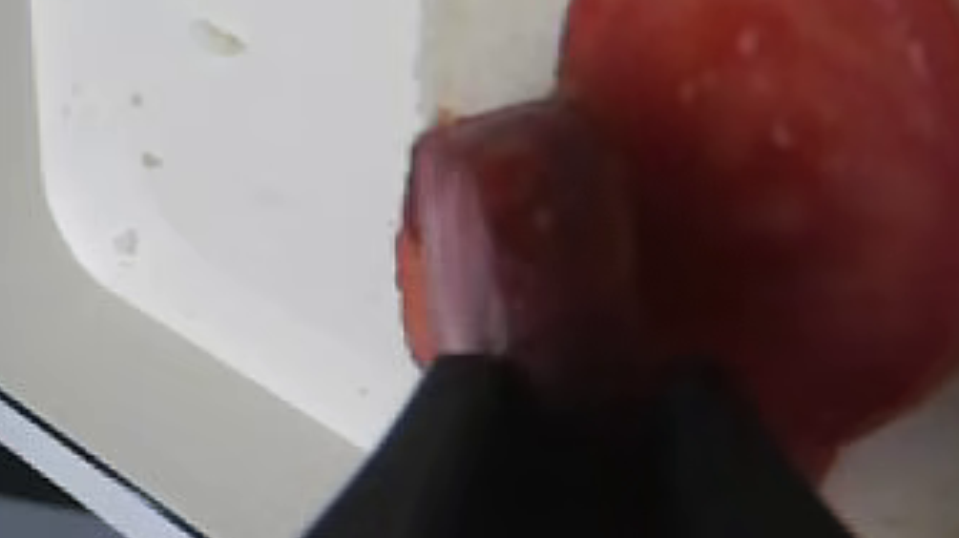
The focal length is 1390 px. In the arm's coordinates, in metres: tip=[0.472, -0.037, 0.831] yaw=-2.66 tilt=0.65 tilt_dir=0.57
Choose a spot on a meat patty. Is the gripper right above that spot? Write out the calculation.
Meat patty: at (522, 227)
Spot straight below the gripper: (580, 469)
Offset right in the picture: about -0.007 m
Offset up in the picture: about 0.022 m
Picture right, in the arm's axes = (cos(yaw), sin(yaw)) = (cos(-2.66), sin(-2.66)) = (-0.886, -0.463)
Picture up, in the arm's axes = (-sin(yaw), cos(yaw)) = (0.463, -0.886)
Move = offset right * picture right + offset up * picture up = -0.007 * (-0.886, -0.463) + 0.022 * (0.463, -0.886) = (0.016, -0.016) m
Target = tip + move = (0.472, -0.037) + (0.016, -0.016) = (0.488, -0.053) m
Distance to move = sqrt(0.016^2 + (-0.016)^2) = 0.023 m
Lined up (within 0.02 m)? 0.023 >= 0.02, so no
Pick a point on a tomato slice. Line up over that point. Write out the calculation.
Tomato slice: at (802, 158)
Spot straight below the gripper: (580, 469)
Offset right in the picture: about 0.003 m
Offset up in the picture: about 0.018 m
Picture right, in the arm's axes = (cos(yaw), sin(yaw)) = (cos(-2.66), sin(-2.66)) = (-0.886, -0.463)
Picture up, in the arm's axes = (-sin(yaw), cos(yaw)) = (0.463, -0.886)
Move = offset right * picture right + offset up * picture up = 0.003 * (-0.886, -0.463) + 0.018 * (0.463, -0.886) = (0.006, -0.017) m
Target = tip + move = (0.472, -0.037) + (0.006, -0.017) = (0.478, -0.054) m
Distance to move = sqrt(0.006^2 + (-0.017)^2) = 0.018 m
Lined up to begin with (within 0.02 m)? 0.018 < 0.02, so yes
